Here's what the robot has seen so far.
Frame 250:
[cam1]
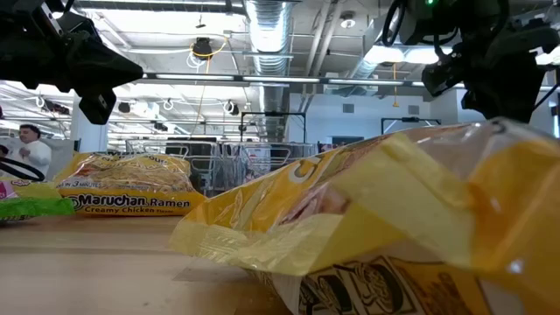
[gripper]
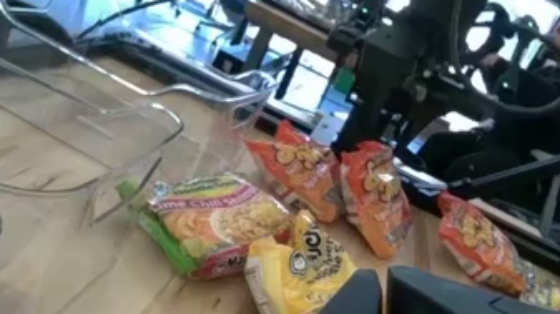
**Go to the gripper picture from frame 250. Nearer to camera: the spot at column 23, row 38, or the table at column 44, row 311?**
table at column 44, row 311

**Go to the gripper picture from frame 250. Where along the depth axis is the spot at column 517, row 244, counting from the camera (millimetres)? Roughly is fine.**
756

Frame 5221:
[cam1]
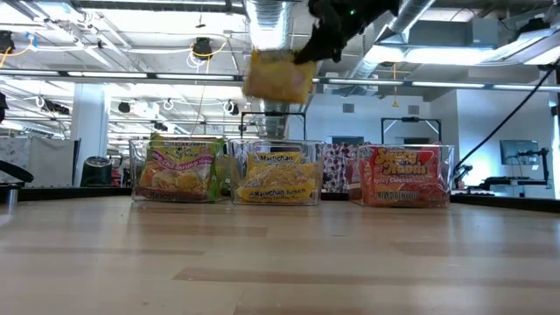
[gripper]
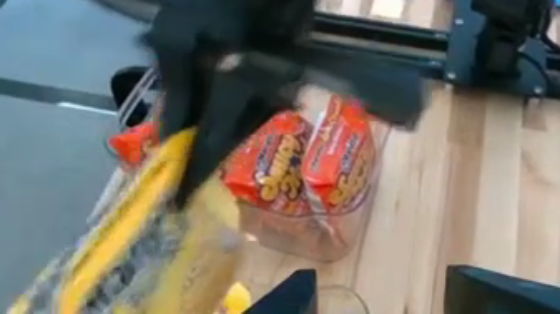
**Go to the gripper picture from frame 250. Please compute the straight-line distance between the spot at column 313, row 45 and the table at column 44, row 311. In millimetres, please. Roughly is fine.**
1930

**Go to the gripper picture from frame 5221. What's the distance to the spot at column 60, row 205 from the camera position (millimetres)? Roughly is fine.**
1595

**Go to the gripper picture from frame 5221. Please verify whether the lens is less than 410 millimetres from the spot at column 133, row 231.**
Yes

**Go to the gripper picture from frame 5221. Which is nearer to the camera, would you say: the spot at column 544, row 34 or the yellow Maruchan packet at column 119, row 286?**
yellow Maruchan packet at column 119, row 286

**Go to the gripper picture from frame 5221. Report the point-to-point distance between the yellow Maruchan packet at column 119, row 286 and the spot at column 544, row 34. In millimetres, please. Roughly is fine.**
580

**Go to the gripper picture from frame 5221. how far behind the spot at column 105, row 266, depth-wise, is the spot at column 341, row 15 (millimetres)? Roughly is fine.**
548

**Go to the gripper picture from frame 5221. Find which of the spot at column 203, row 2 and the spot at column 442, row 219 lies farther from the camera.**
spot at column 442, row 219

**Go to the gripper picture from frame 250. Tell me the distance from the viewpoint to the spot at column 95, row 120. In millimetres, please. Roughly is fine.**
553

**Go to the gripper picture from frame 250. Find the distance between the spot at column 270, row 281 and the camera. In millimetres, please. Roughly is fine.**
343

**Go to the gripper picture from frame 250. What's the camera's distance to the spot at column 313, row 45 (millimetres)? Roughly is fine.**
2150

